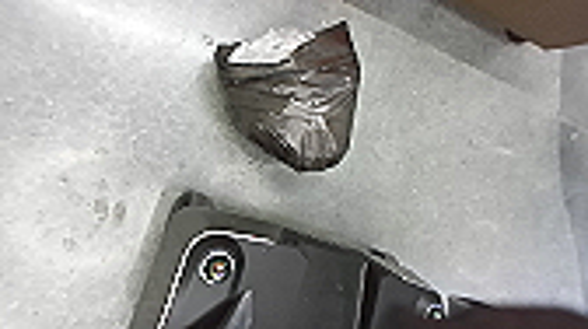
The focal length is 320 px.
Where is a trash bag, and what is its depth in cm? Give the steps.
Pixel: (292, 96)
Endpoints: (234, 115), (354, 91)
Apparent size = √((354 - 234)² + (115 - 91)²) = 122 px
Actual size ≈ 25.8 cm
Depth = focal length × actual size / apparent size = 320 × 25.8 / 122 = 67.7 cm
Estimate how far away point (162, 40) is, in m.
0.730
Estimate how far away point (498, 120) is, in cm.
128.7
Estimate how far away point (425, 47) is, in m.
1.082
